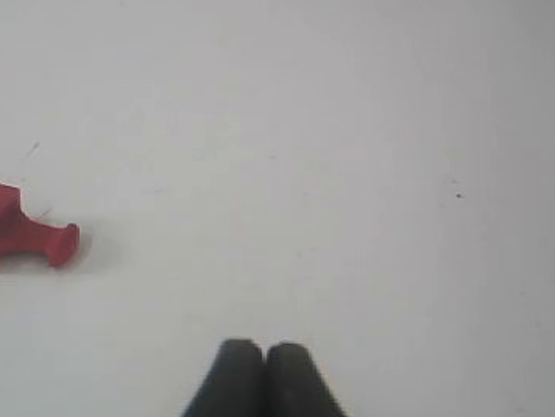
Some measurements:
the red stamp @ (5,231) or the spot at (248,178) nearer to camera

the red stamp @ (5,231)

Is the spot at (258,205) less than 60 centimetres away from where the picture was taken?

yes

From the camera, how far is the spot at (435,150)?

~44.6 centimetres

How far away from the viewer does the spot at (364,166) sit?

~43.4 centimetres

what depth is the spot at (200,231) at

~38.9 centimetres

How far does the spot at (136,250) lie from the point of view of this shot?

~37.7 centimetres

